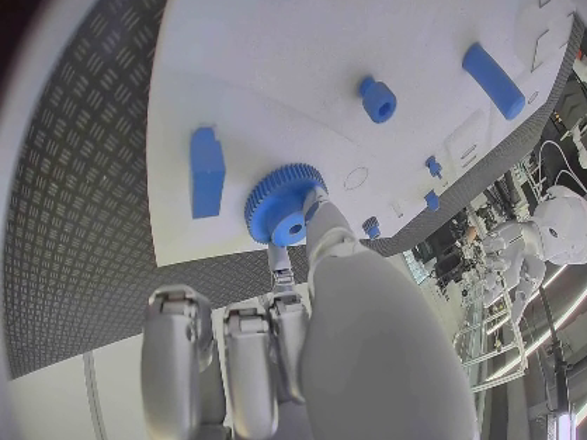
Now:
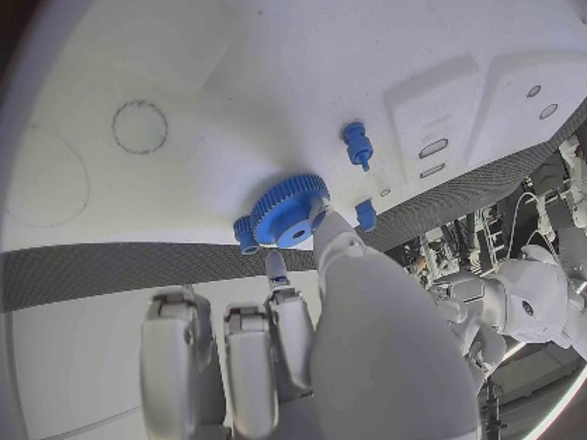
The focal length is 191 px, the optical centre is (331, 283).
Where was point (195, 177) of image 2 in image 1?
[361, 198]
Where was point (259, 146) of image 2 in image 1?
[392, 178]
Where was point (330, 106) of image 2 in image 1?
[423, 153]
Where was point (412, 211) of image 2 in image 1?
[459, 188]
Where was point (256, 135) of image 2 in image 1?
[393, 174]
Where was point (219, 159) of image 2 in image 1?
[375, 187]
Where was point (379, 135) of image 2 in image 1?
[441, 156]
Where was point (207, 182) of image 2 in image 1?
[365, 199]
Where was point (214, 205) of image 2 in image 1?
[360, 213]
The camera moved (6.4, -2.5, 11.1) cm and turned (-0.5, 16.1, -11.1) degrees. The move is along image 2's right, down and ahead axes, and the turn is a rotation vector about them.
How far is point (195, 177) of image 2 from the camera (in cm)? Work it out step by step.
Same point in image 1: (361, 198)
Lens distortion: too large to triangulate
Depth ≈ 8.1 cm
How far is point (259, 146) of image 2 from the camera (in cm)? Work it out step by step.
Same point in image 1: (392, 178)
Lens distortion: too large to triangulate
Depth ≈ 8.4 cm
